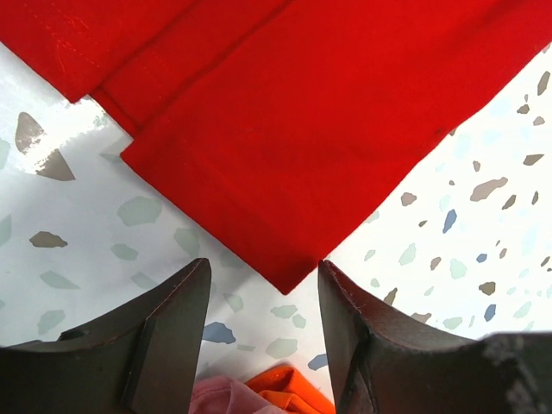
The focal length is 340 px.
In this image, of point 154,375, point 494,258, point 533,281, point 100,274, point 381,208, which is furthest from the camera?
point 533,281

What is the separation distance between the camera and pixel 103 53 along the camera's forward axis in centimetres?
11.9

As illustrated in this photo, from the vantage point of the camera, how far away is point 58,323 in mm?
147

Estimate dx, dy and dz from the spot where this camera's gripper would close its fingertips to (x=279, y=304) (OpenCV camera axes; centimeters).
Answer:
(0.7, 2.8, 3.8)

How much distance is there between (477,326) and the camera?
260mm

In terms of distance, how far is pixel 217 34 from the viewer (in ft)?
0.429

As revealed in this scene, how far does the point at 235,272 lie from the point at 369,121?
0.101m

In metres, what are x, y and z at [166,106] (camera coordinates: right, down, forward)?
(-0.046, -0.041, 0.133)

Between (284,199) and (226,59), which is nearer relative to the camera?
(226,59)

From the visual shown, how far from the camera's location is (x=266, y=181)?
15.8 cm

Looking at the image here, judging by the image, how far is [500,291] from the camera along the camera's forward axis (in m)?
0.254

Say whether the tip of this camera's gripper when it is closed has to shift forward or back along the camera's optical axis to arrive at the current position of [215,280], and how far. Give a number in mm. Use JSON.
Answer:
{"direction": "forward", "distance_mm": 19}

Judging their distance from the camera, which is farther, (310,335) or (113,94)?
(310,335)

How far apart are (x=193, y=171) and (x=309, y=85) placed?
6.4 cm

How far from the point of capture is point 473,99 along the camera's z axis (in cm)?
18.4

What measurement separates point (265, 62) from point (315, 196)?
0.217ft

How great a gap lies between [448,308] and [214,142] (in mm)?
203

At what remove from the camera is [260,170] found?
155mm

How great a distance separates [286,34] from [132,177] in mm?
87

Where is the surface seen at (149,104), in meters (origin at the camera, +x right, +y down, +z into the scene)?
(-0.052, -0.041, 0.131)

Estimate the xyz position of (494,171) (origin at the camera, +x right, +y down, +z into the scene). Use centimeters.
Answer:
(13.5, -2.4, 21.0)

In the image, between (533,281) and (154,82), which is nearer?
(154,82)

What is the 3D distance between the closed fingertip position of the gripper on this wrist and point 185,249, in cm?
3.8

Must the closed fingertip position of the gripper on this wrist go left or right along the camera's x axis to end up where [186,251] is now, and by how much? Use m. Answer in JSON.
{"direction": "left", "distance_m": 0.036}

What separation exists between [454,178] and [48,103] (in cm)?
20.5

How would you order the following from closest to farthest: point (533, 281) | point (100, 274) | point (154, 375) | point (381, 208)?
point (154, 375) < point (100, 274) < point (381, 208) < point (533, 281)

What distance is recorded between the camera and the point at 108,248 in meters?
0.145
